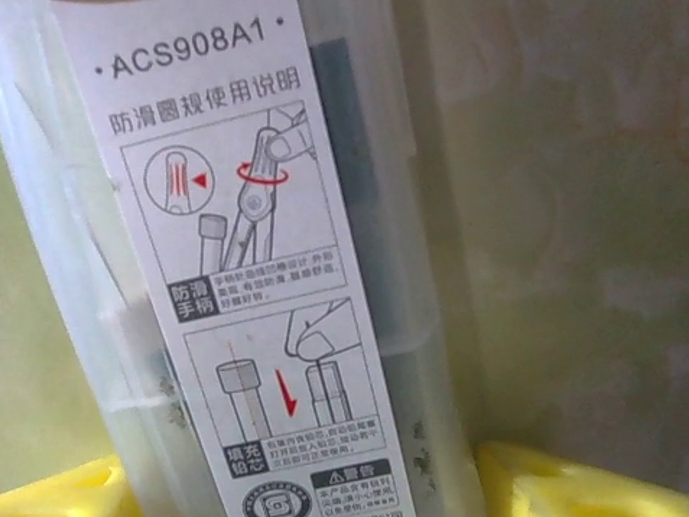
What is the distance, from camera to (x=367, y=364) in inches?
2.66

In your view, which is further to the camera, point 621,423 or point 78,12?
point 621,423

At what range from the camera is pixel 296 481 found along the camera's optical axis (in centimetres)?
7.1

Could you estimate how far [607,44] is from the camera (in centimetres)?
7.6

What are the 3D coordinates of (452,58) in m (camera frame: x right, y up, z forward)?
(0.014, 0.027, 0.075)

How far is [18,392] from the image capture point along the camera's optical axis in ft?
0.284

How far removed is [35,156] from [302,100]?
0.097ft

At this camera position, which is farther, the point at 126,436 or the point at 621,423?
the point at 621,423

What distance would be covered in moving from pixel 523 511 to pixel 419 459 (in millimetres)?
14

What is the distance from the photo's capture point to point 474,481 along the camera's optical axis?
0.083m

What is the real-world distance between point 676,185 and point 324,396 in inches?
2.30

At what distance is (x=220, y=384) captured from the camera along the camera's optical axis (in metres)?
0.066

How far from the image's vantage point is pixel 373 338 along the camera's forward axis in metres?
0.067

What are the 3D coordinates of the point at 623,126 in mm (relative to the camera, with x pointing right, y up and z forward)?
(38, 18, 79)

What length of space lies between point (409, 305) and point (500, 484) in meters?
0.032

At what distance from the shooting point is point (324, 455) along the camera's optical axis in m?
0.070
